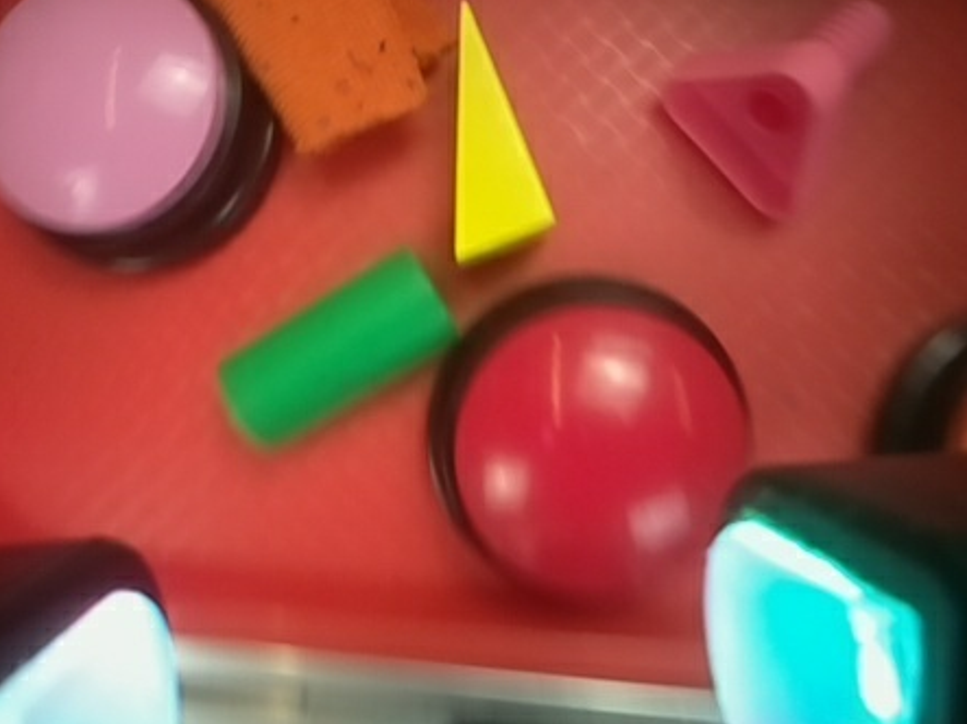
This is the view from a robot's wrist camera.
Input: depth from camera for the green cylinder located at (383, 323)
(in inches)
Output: 7.2
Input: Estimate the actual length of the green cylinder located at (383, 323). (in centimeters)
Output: 6.1
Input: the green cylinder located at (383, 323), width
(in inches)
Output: 1.0
